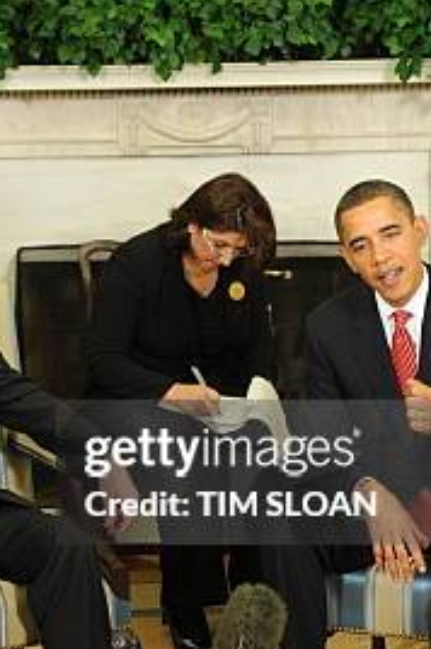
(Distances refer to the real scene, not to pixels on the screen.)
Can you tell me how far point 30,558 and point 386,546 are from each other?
803mm

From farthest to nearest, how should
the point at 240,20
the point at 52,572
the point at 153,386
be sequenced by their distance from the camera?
the point at 240,20, the point at 153,386, the point at 52,572

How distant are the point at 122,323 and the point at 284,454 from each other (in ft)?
2.43

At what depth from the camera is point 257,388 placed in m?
4.15

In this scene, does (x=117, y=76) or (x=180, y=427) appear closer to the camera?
(x=180, y=427)

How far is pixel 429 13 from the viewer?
5528mm

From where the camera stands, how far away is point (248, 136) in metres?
5.88

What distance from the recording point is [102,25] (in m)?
5.46

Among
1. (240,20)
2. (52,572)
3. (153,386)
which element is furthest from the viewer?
(240,20)

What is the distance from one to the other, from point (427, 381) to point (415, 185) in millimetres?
2282

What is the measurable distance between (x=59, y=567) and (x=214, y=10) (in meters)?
2.54

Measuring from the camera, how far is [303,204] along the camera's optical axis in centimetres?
596

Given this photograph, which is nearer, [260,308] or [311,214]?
[260,308]

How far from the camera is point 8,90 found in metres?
5.69

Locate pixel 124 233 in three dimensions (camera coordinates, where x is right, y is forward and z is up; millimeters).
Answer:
(-345, 5987, 345)

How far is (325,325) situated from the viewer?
3829 millimetres

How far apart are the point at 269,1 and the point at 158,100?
0.60 m

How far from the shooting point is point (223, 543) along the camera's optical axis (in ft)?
13.8

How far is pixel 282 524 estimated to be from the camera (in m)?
3.69

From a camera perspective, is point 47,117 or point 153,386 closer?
point 153,386

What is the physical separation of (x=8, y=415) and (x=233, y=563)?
2.56 feet

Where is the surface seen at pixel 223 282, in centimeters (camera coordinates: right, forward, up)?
(2, 443, 12)

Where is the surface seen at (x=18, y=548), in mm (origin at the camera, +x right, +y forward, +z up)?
(-449, 3620, -508)
